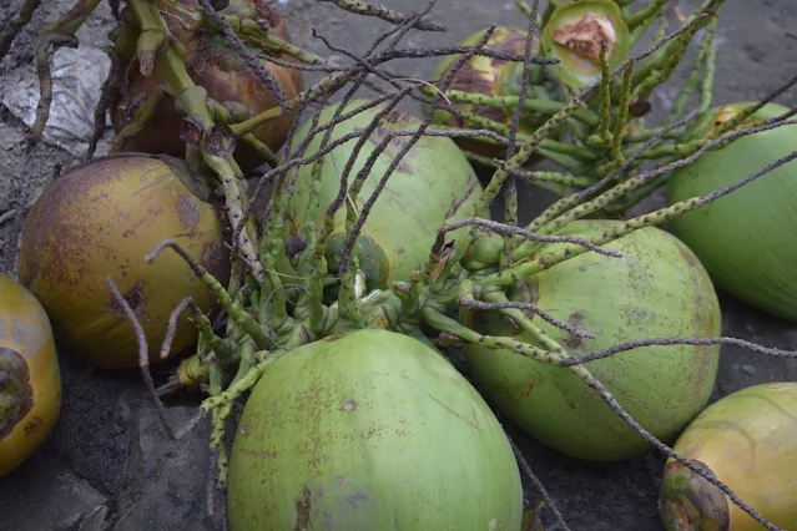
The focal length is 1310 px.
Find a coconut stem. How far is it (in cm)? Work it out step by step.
Location: (637, 181)
Endpoints: (540, 231), (765, 126)
Size in pixels = √((765 - 540)² + (231 - 126)²) = 248 px
Actual size ≈ 20.0 cm
Distance from the camera = focal length · actual size / size in pixels = 1310 · 20.0 / 248 = 105.6 cm
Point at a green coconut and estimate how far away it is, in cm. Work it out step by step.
Location: (613, 318)
Endpoints: (515, 420), (702, 268)
Size in pixels = √((702 - 515)² + (420 - 268)²) = 241 px
Actual size ≈ 20.1 cm
Distance from the camera = focal length · actual size / size in pixels = 1310 · 20.1 / 241 = 109.3 cm
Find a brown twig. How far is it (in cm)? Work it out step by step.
Location: (407, 147)
Endpoints: (339, 269), (494, 25)
Size in pixels = √((494 - 339)² + (269 - 25)²) = 289 px
Actual size ≈ 22.7 cm
Distance from the camera = focal length · actual size / size in pixels = 1310 · 22.7 / 289 = 102.9 cm
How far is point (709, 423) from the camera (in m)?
1.096
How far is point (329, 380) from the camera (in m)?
0.982
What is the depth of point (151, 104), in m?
1.178
